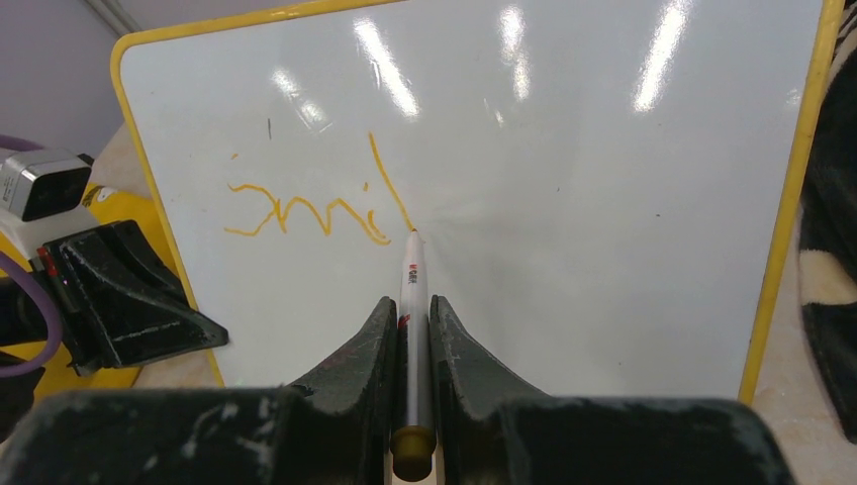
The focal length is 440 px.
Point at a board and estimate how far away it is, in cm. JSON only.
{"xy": [563, 131], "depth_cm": 19.4}
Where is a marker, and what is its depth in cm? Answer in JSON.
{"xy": [411, 442], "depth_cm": 8.9}
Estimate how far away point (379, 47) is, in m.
0.207
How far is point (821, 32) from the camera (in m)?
0.157
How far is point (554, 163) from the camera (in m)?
0.200
